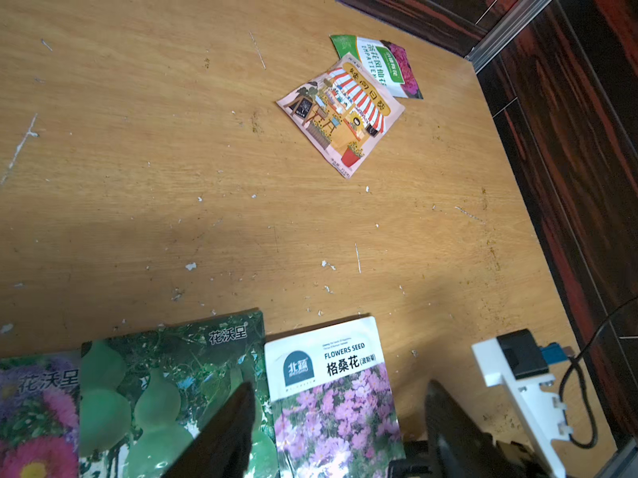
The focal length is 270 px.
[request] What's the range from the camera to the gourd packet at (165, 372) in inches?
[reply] 7.7in.
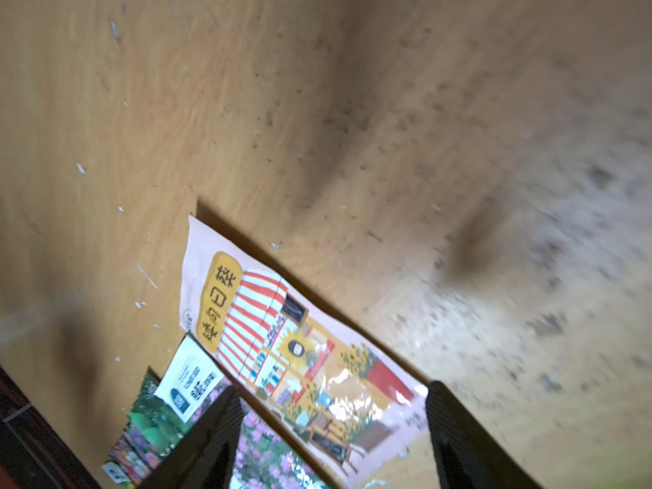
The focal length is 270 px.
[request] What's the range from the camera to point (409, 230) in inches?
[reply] 4.6in.
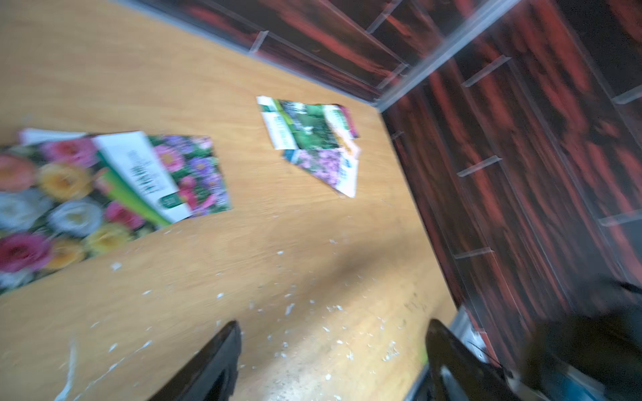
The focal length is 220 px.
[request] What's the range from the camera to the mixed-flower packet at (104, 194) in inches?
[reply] 9.6in.
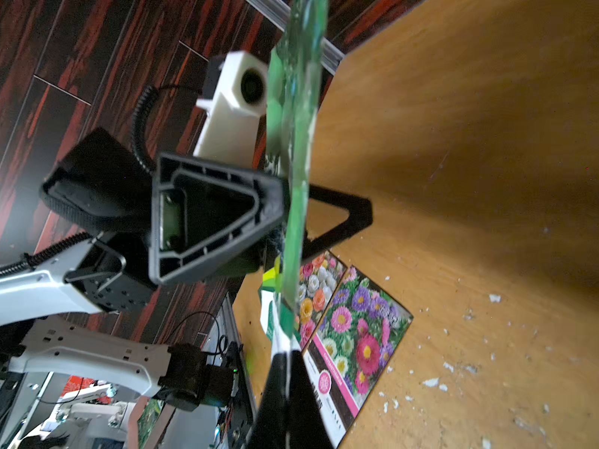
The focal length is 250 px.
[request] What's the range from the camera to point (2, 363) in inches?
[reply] 11.6in.
